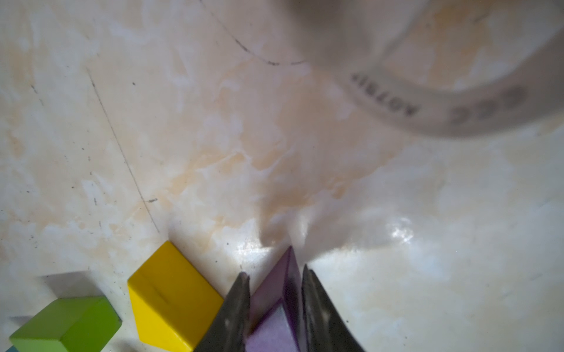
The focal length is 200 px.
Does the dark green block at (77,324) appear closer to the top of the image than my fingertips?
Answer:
No.
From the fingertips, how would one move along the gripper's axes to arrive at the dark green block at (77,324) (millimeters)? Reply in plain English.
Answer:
The arm brings its fingertips to the dark green block at (77,324) by translating the gripper 137 millimeters left, 61 millimeters down and 13 millimeters forward.
